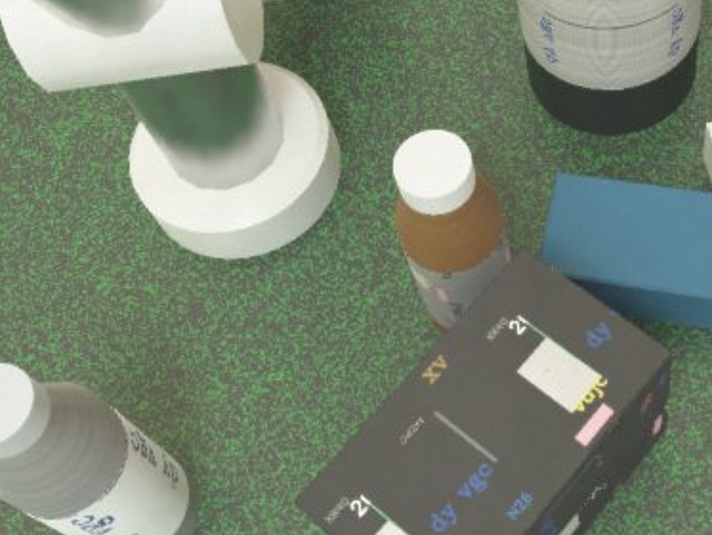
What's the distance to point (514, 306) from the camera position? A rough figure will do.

roughly 0.44 meters

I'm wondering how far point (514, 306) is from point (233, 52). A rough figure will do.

roughly 0.15 meters

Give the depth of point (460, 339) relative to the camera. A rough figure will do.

roughly 0.44 meters

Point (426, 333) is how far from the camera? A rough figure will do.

roughly 0.55 meters

